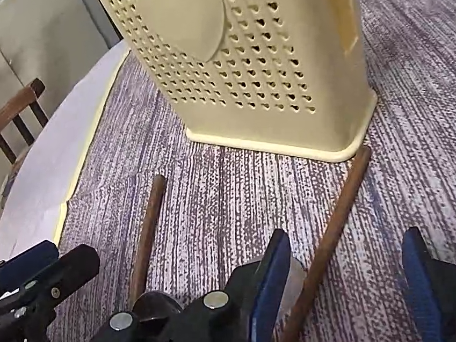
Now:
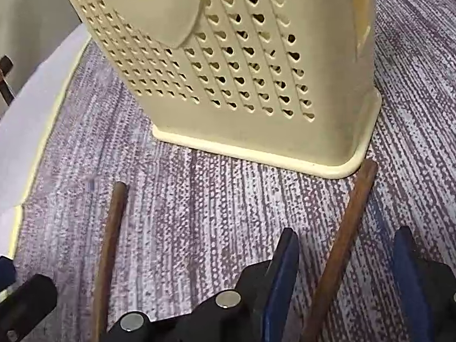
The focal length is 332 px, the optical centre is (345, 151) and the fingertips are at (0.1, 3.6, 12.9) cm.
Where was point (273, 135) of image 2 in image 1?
[285, 128]
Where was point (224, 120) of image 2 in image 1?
[246, 118]
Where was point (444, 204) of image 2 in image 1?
[427, 178]
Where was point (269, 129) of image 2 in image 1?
[282, 123]
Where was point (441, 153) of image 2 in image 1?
[426, 138]
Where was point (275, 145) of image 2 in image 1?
[287, 137]
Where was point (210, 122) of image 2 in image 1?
[235, 121]
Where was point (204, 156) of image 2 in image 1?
[231, 151]
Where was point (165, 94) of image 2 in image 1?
[198, 100]
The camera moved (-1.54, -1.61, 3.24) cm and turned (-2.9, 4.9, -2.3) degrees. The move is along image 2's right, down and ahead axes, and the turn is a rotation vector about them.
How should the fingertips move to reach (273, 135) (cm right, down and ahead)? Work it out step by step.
In image 1: (285, 128)
Lens distortion: small
With the camera's turn undone = (285, 128) rotated by (2.9, -4.9, 2.3) degrees = (256, 107)
Disparity in y = 107 - 135 = -28 px
Pixels from centre = 107 - 151 = -44 px
Depth = (focal length · move down - pixels from centre · move ahead) / disparity = (332 · (-1.61) - (-44) · 3.24) / (-28) = (-534.52 - (-142.56)) / (-28) = -391.96 / (-28) = 14.0 cm
Right of the camera = (x - centre x) · depth / focal length = (273 - 345) · 14.0 / 332 = -3.0 cm
Down from the camera = (y - centre y) · depth / focal length = (135 - 151) · 14.0 / 332 = -0.7 cm
Offset = (right, down, depth) - fingertips = (-3.0, -0.7, 14.0) - (0.1, 3.6, 12.9) = (-3.1, -4.3, 1.1) cm
If I closed now, would that point be between the fingertips? no
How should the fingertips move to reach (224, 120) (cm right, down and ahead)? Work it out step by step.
In image 1: (246, 118)
Lens distortion: small
With the camera's turn undone = (246, 118) rotated by (2.9, -4.9, 2.3) degrees = (215, 95)
Disparity in y = 95 - 120 = -25 px
Pixels from centre = 95 - 151 = -56 px
Depth = (focal length · move down - pixels from centre · move ahead) / disparity = (332 · (-1.61) - (-56) · 3.24) / (-25) = (-534.52 - (-181.44)) / (-25) = -353.08 / (-25) = 14.1 cm
Right of the camera ≈ -5.5 cm
Down from the camera ≈ -1.4 cm
Offset = (right, down, depth) - fingertips = (-5.5, -1.4, 14.1) - (0.1, 3.6, 12.9) = (-5.6, -5.0, 1.2) cm
If I closed now, would that point be between the fingertips? no
